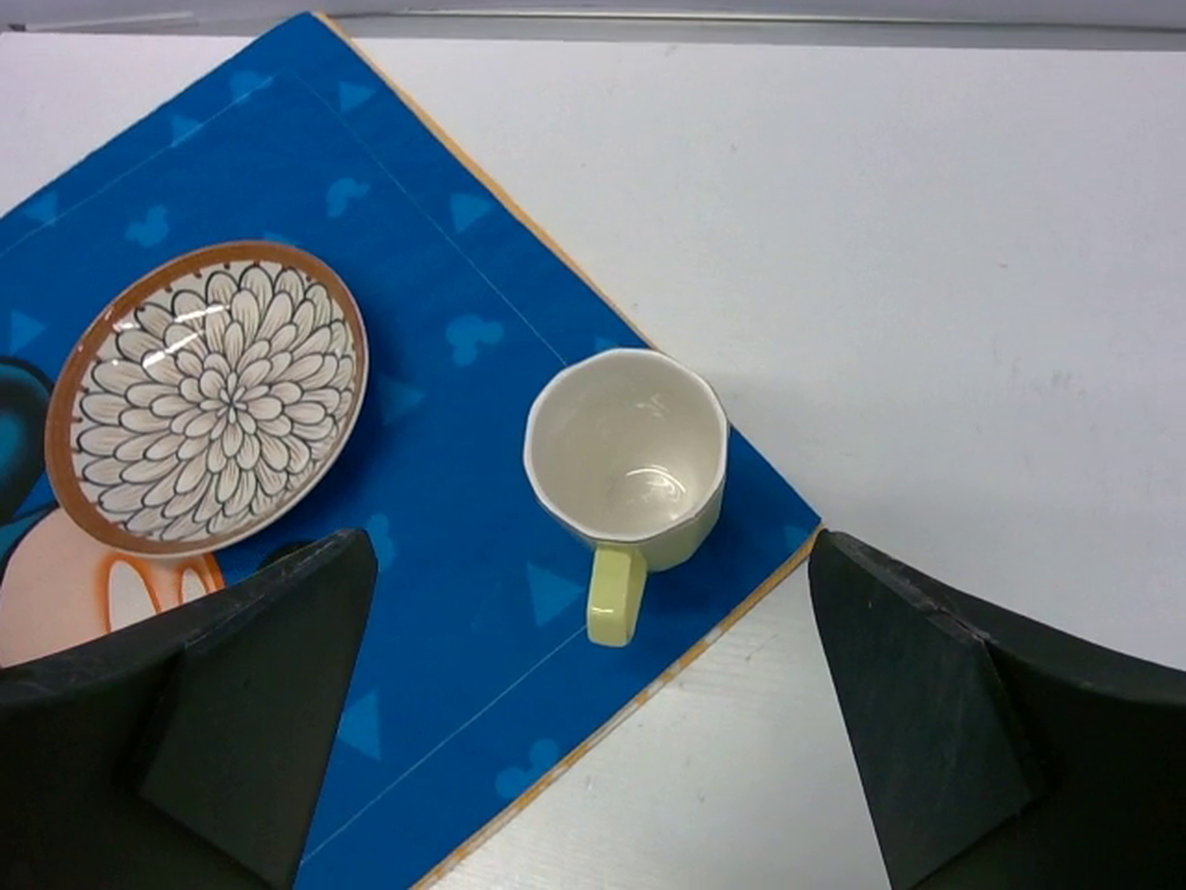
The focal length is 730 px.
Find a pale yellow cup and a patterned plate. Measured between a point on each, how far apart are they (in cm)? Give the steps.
Pale yellow cup: at (627, 431), depth ≈ 34.4 cm
Patterned plate: at (208, 397), depth ≈ 45.5 cm
Offset across the image ≈ 25.7 cm
Depth offset = 45.5 - 34.4 = 11.1 cm
Distance = √(offset across the image² + depth offset²) = √(25.7² + 11.1²) = 28.0 cm
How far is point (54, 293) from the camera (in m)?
0.516
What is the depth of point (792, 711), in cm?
34.7
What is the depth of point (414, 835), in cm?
35.3
